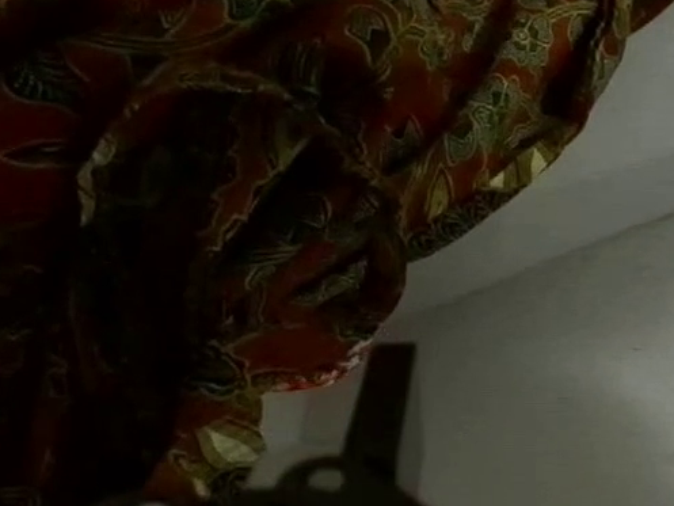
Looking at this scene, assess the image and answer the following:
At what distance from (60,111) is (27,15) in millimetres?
31

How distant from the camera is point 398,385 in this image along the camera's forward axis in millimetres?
141

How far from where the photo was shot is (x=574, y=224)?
0.686 m

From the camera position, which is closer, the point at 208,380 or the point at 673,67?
the point at 208,380

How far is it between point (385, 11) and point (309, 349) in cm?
12.4

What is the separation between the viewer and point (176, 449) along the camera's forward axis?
0.341 m

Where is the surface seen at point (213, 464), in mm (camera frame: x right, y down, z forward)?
(-41, 72, 349)

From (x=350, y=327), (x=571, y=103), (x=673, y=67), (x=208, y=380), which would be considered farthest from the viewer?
(x=673, y=67)

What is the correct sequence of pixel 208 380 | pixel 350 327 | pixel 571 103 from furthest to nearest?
pixel 571 103 > pixel 350 327 > pixel 208 380

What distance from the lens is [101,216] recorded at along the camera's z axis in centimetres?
35.9

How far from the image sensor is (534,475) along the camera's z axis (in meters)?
0.584

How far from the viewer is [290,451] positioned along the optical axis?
0.721 metres

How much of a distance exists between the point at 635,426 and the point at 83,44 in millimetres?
381

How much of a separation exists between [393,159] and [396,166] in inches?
0.40

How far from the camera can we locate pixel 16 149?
338 mm

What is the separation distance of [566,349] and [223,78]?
38.1 centimetres

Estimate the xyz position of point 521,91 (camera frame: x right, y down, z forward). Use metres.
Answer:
(0.082, -0.072, 0.436)

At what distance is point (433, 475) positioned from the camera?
637mm

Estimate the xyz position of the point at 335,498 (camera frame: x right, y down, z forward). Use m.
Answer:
(0.000, 0.028, 0.113)

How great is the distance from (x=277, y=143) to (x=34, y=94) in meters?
0.077

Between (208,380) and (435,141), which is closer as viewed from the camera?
(208,380)

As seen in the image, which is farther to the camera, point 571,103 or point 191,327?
point 571,103

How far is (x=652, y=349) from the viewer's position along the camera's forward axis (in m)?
0.597
